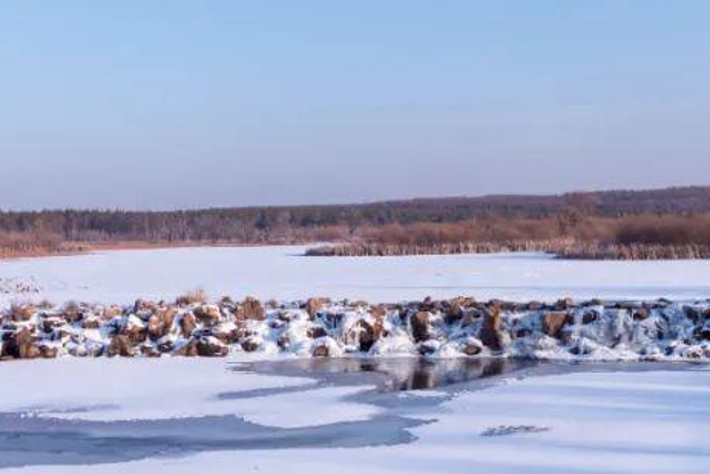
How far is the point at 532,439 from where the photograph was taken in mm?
10363

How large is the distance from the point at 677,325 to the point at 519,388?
14.4 ft

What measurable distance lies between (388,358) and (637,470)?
8.76 m

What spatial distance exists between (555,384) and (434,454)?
4.72 m

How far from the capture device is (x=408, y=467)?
365 inches

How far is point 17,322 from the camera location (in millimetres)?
19068

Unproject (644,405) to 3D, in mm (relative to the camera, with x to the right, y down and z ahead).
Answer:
(3045, 1774, 12124)

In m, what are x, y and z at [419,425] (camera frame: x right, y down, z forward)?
(0.63, 1.83, 11.38)

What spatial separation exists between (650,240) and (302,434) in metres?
34.1

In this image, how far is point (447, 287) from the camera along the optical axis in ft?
85.1

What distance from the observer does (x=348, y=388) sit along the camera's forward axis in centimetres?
1422

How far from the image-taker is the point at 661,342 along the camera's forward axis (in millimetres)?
16852

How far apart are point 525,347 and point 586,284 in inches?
313

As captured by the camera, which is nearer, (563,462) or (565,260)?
(563,462)

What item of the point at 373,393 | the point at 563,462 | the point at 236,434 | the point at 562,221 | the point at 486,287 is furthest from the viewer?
the point at 562,221

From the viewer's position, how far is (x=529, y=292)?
2327 cm

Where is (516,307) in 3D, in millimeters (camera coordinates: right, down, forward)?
(2605, 1141, 18734)

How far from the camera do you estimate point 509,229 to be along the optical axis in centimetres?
5470

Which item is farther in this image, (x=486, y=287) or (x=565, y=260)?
(x=565, y=260)

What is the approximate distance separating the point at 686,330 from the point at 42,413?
9169 mm

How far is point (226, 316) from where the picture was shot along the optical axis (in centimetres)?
1913

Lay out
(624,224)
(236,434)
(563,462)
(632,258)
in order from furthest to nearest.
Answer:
(624,224)
(632,258)
(236,434)
(563,462)

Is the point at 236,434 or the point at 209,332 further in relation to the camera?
the point at 209,332
